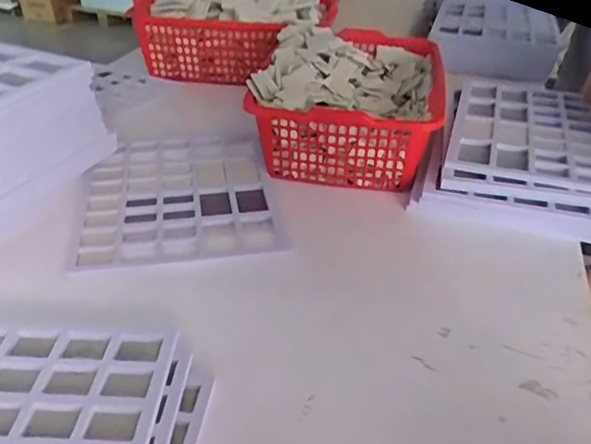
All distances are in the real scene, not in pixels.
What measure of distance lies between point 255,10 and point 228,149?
1.368ft

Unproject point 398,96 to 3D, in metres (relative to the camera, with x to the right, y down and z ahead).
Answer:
(0.210, -0.256, 1.110)

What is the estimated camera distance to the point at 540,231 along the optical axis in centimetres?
87.3

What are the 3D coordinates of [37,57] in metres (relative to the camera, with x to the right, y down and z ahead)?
(-0.429, -0.272, 0.897)

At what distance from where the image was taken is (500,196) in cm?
87.6

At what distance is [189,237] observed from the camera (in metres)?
0.88

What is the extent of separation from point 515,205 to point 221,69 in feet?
2.68

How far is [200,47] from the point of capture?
133.5 cm

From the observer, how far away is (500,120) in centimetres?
102.9

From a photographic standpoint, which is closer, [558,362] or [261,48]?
[558,362]

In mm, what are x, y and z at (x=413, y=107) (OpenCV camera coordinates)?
(229, -221, 1048)

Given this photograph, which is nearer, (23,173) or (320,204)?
(23,173)

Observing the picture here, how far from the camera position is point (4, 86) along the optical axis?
80.3 centimetres

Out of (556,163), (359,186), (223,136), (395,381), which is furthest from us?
(223,136)

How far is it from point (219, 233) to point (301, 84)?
0.31 m

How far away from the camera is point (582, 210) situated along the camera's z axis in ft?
2.79

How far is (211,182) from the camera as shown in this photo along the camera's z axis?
1.02 meters

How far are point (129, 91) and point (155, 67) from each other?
0.325ft

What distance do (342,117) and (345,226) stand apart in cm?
19.0

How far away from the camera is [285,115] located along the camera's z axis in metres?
0.93

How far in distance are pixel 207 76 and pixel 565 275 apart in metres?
0.96

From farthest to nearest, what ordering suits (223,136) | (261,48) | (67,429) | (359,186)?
(261,48)
(223,136)
(359,186)
(67,429)

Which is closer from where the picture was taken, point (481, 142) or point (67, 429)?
point (67, 429)
